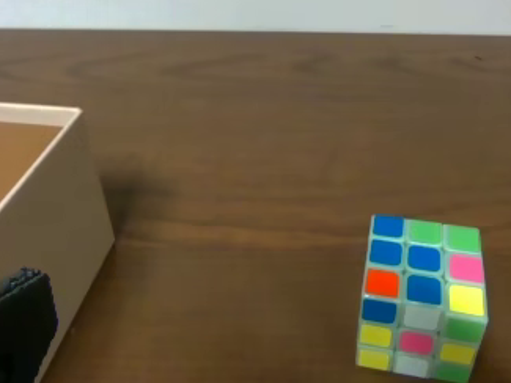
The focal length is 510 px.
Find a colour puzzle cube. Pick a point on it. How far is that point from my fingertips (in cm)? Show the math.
Where the fingertips would meet: pixel (286, 316), depth ≈ 9.5 cm
Colour puzzle cube: pixel (423, 317), depth ≈ 22.8 cm
Forward = object depth − fingertip depth = 22.8 − 9.5 = 13.3 cm
Right of the fingertips ≈ 6.1 cm
Down from the fingertips ≈ 5.0 cm
Straight-line distance = √(forward² + right² + down²) = √(13.3² + 6.1² + 5.0²) = 15.5 cm
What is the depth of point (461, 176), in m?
0.391
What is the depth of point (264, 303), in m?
0.294
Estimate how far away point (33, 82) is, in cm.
50.8
